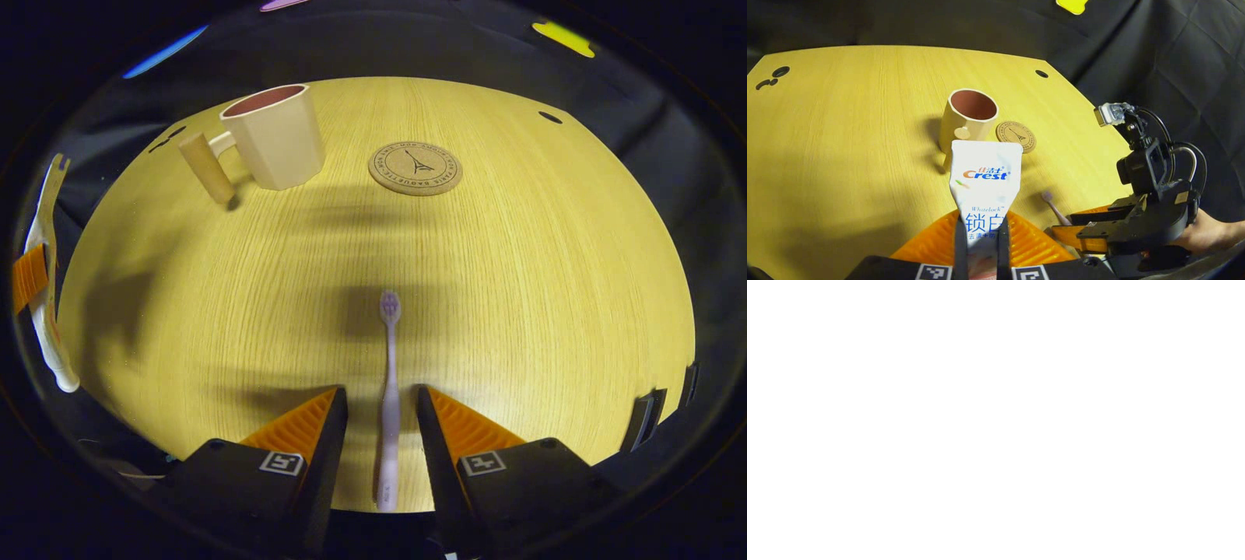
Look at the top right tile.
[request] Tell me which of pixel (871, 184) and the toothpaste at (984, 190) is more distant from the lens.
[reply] Of pixel (871, 184) and the toothpaste at (984, 190), the more remote from the camera is pixel (871, 184).
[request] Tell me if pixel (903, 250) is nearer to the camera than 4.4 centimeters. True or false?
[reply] false
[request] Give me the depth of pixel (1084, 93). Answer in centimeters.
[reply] Pixel (1084, 93) appears at a camera distance of 96.7 centimeters.
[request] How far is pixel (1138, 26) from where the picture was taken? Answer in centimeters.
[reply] From where the picture was taken, pixel (1138, 26) is about 64.8 centimeters away.
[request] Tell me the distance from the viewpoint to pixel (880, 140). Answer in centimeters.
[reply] Seen from the camera, pixel (880, 140) lies at a depth of 30.1 centimeters.
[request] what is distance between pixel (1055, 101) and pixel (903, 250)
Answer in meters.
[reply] The distance of pixel (1055, 101) from pixel (903, 250) is about 0.615 meters.
